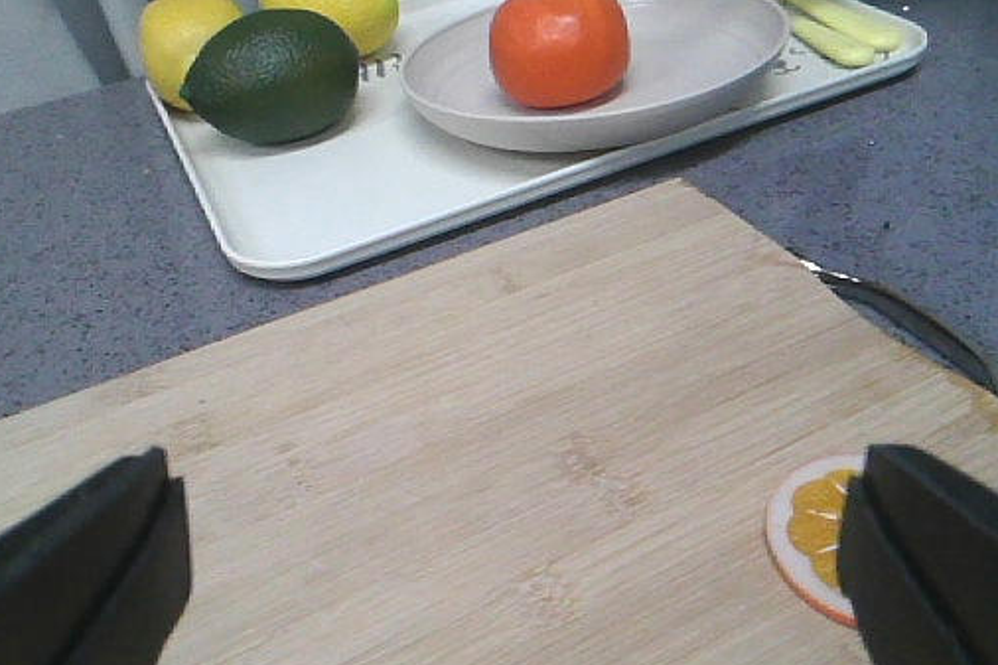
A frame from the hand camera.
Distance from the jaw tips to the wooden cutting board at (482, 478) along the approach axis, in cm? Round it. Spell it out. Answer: Fifteen centimetres
